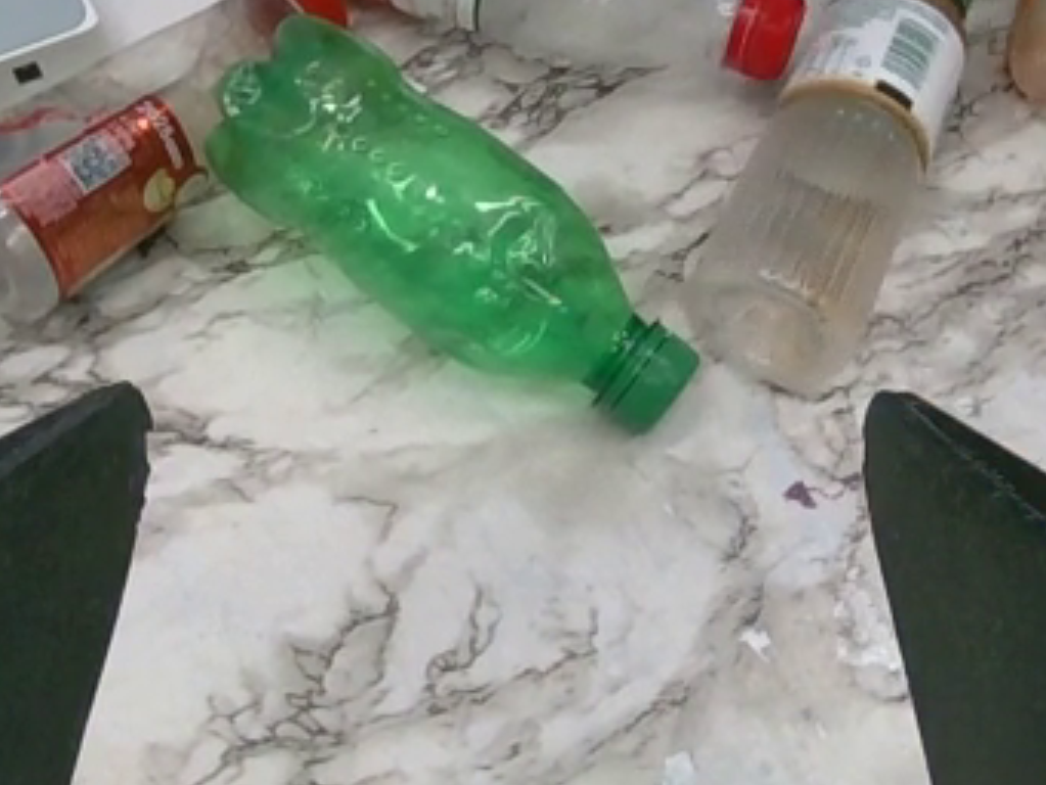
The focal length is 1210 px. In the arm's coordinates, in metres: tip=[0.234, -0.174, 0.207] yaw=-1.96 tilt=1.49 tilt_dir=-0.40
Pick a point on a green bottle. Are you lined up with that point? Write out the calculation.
Green bottle: at (443, 216)
Going straight down, the gripper lands at: (504, 776)
Error right in the picture ≈ -0.019 m
Error up in the picture ≈ 0.137 m
Picture right, in the arm's axes = (cos(yaw), sin(yaw)) = (cos(-1.96), sin(-1.96)) = (-0.379, -0.925)
Picture up, in the arm's axes = (-sin(yaw), cos(yaw)) = (0.925, -0.379)
Move = error right * picture right + error up * picture up = -0.019 * (-0.379, -0.925) + 0.137 * (0.925, -0.379) = (0.134, -0.034) m
New position = tip + move = (0.234, -0.174) + (0.134, -0.034) = (0.368, -0.208) m
Distance to move = sqrt(0.134^2 + (-0.034)^2) = 0.138 m
Lined up (within 0.02 m)? 0.138 >= 0.02, so no
